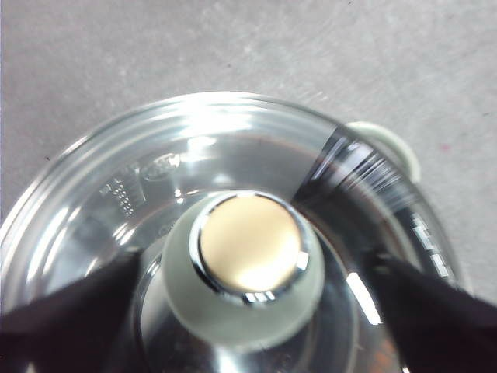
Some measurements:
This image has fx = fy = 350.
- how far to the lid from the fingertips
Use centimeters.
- 2.2 centimeters
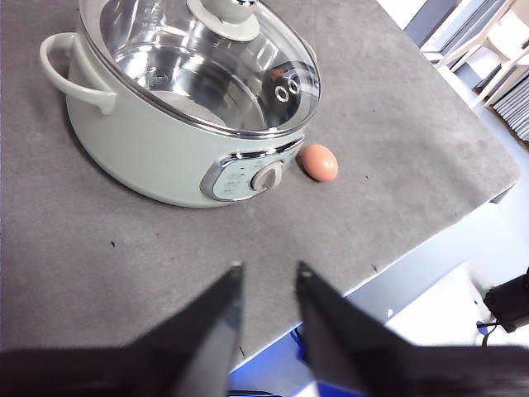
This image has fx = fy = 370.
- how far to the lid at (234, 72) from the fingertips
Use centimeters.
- 39.2 centimeters
